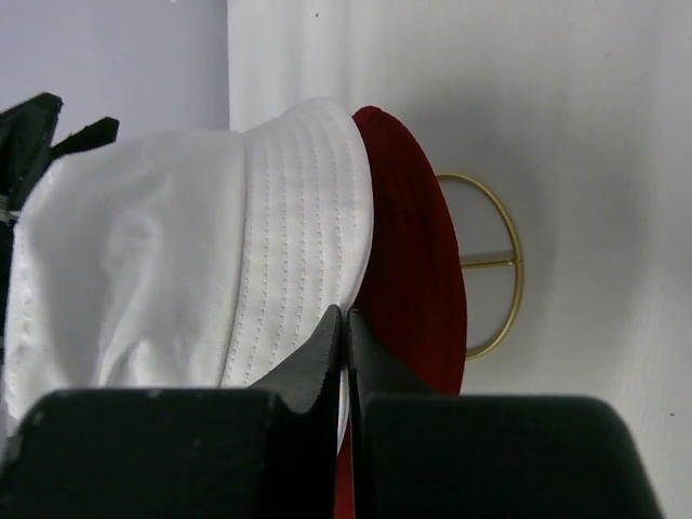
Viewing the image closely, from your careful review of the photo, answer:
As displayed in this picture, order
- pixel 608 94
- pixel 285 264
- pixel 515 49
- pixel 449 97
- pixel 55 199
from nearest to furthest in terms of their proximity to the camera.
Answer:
pixel 285 264 → pixel 55 199 → pixel 608 94 → pixel 515 49 → pixel 449 97

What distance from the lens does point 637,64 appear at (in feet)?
0.671

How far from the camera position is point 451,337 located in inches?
6.64

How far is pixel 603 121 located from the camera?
0.722 ft

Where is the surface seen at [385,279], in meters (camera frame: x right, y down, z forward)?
(0.014, 0.007, 0.172)

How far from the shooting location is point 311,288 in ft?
0.535

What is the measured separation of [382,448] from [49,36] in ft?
2.838

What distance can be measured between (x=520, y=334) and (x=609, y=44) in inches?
6.78

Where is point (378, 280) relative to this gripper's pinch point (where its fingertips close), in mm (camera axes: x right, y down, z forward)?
(13, -10, 22)

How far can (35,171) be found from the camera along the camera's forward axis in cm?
30.0

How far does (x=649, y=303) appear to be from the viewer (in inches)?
8.24

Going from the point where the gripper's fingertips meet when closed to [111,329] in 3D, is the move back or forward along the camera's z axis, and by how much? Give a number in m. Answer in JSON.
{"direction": "forward", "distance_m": 0.035}

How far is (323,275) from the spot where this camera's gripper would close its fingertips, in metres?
0.020

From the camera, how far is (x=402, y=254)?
176 millimetres

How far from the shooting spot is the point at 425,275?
0.571ft

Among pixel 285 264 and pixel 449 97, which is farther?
pixel 449 97

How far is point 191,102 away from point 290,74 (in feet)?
1.081

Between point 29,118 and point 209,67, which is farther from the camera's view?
point 209,67

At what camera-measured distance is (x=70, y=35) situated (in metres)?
0.669

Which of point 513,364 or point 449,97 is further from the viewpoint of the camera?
point 449,97

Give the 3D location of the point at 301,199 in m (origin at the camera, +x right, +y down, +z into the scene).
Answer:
(-0.021, -0.026, 0.178)

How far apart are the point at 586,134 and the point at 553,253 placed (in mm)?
69

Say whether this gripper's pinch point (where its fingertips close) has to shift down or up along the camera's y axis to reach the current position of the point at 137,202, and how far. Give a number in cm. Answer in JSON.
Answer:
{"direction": "up", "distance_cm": 4.5}

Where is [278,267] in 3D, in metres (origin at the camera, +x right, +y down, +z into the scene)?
(-0.029, 0.002, 0.172)

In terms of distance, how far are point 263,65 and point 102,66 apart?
301 mm

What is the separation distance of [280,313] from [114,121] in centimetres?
33.6

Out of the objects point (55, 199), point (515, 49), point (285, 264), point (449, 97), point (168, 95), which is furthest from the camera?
point (168, 95)
